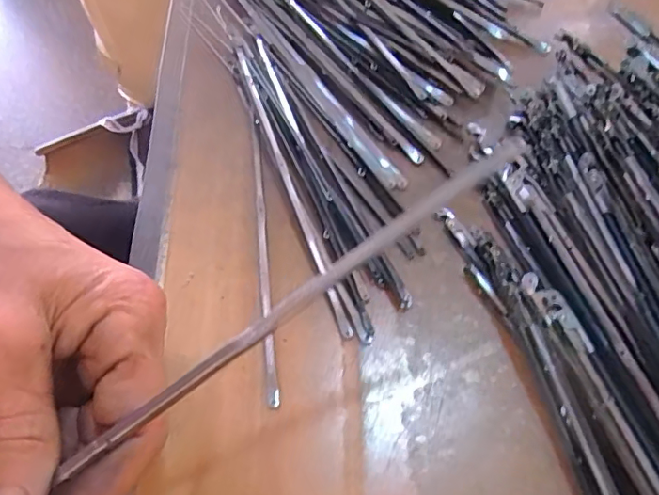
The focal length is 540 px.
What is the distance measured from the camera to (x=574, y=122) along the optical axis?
256 mm

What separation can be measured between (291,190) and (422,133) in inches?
3.20

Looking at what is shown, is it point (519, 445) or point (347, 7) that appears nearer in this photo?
point (519, 445)

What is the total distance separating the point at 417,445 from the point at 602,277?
107 millimetres

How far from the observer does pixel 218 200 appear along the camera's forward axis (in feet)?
0.895

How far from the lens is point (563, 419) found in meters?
0.215

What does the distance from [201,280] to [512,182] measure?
156 millimetres

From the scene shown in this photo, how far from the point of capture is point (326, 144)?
28.7cm

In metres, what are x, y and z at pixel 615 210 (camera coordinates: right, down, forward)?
(0.121, -0.016, 0.232)

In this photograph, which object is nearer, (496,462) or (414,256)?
(496,462)

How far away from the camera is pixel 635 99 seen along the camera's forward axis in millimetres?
232

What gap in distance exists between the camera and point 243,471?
0.681 feet

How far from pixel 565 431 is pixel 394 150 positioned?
156 millimetres

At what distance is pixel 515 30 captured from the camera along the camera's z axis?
1.088ft

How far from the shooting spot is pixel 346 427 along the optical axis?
0.217 meters

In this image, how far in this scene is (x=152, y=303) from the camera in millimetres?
177

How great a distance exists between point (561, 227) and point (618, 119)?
51 mm

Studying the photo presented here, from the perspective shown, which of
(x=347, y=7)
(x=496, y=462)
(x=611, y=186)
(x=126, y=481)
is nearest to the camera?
(x=126, y=481)

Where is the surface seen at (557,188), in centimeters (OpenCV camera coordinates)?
(10.7, -2.7, 25.5)

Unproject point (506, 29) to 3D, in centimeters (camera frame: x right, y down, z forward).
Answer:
(10.7, -13.2, 33.1)

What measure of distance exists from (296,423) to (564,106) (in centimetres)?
19.3

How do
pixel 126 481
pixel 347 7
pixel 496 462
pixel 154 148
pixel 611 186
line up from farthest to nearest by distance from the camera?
pixel 347 7 → pixel 154 148 → pixel 611 186 → pixel 496 462 → pixel 126 481

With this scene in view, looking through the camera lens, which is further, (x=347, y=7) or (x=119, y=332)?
(x=347, y=7)
